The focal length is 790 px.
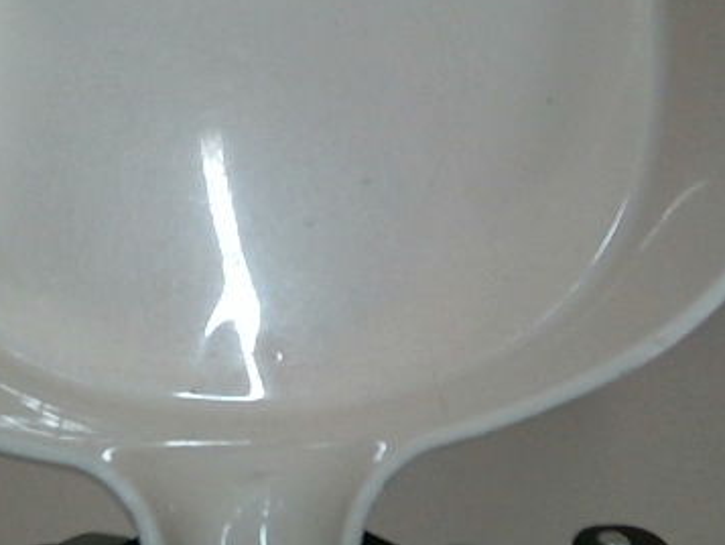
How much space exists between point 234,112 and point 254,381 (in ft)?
0.218

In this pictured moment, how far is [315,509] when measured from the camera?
12.7cm

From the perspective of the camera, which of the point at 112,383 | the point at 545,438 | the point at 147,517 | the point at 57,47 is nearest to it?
the point at 147,517

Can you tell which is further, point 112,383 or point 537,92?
point 537,92

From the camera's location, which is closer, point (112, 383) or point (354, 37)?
point (112, 383)

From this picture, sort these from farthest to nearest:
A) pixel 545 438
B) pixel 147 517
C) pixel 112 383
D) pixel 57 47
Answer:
pixel 545 438 → pixel 57 47 → pixel 112 383 → pixel 147 517

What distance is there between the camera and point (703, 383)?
415mm

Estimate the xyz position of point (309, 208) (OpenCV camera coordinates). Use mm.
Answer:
(-13, -16, 193)

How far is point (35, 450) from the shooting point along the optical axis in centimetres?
13.3

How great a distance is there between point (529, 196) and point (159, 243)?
0.299 feet

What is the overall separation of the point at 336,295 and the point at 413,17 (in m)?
0.074

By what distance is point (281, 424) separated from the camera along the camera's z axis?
0.533 ft

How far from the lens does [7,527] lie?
37.3 cm

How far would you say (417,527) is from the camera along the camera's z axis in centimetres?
40.7

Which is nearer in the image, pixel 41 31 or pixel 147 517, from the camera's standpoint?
pixel 147 517

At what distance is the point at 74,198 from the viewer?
189mm

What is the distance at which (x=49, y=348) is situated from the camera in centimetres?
17.7

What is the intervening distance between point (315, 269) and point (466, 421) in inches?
2.45

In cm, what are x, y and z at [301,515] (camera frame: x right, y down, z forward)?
(-1.0, 3.8, 12.6)

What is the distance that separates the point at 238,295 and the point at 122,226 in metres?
0.033

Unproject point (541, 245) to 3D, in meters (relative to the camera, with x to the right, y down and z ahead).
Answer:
(0.043, -0.007, 0.192)

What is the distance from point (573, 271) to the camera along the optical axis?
0.620 ft

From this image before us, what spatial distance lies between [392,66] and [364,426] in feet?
0.301
